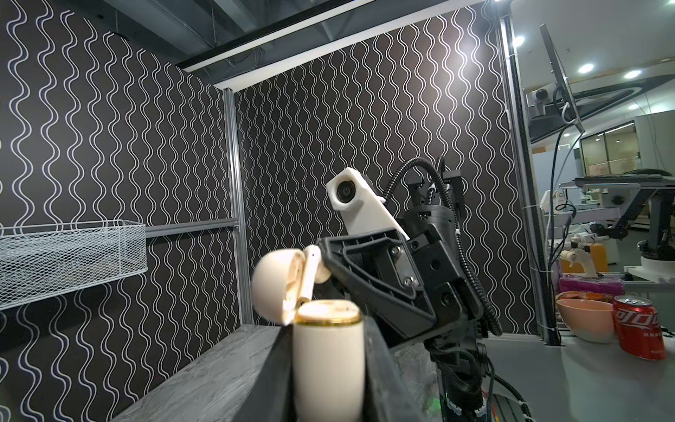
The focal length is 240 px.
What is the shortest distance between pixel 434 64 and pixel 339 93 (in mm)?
322

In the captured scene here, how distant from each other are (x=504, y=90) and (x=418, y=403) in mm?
789

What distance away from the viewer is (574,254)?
94.3cm

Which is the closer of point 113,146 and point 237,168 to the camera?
point 113,146

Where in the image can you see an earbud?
(310, 270)

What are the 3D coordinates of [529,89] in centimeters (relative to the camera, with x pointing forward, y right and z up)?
(65.1, 54.9, 27.8)

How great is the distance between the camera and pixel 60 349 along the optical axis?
0.511 metres

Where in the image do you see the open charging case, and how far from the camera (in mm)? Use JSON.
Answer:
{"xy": [329, 357], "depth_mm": 65}

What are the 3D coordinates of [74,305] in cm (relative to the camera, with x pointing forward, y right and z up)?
(54.0, -58.9, -23.3)

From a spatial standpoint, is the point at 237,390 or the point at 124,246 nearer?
the point at 124,246

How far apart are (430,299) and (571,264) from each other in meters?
1.221

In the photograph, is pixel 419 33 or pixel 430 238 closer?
pixel 430 238

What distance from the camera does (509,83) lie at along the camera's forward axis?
26.20 inches

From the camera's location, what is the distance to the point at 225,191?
1005 millimetres

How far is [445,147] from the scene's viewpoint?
747 millimetres

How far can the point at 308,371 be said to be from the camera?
0.217ft

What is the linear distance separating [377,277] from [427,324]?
38 millimetres

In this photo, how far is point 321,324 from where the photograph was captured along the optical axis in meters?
0.068

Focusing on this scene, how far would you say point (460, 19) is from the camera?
73.7 centimetres
